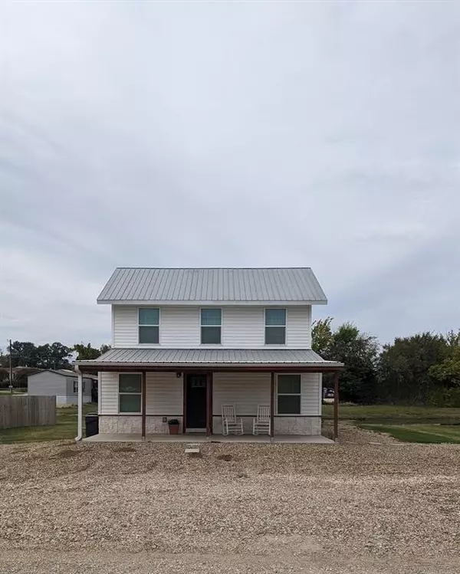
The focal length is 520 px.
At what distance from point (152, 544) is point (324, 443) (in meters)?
10.8

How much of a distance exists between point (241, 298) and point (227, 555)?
13.2 meters

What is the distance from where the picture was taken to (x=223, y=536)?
6520 mm

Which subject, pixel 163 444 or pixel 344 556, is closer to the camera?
pixel 344 556

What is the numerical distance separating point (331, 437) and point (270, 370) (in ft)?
12.7

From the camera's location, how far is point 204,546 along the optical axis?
6.11 m

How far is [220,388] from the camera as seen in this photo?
60.2ft

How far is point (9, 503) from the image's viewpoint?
8.34 meters

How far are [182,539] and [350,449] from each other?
9524mm

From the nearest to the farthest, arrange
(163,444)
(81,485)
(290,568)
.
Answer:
1. (290,568)
2. (81,485)
3. (163,444)

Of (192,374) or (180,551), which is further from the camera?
(192,374)

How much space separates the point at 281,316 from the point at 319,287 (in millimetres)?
1984

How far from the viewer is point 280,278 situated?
2084 centimetres

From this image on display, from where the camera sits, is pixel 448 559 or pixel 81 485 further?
pixel 81 485

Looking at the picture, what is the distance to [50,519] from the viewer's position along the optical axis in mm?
7273

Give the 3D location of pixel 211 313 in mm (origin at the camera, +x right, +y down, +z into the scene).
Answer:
(-658, 951, 18984)

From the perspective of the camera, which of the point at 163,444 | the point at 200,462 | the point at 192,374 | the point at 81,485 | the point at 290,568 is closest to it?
the point at 290,568

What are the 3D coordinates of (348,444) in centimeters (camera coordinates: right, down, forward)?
(367, 487, 1611)

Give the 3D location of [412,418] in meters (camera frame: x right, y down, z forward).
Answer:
(10.20, 7.31, 29.00)

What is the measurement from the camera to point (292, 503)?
325 inches

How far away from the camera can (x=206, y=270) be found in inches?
854

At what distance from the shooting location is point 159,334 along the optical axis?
744 inches

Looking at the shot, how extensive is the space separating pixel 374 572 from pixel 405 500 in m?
3.51
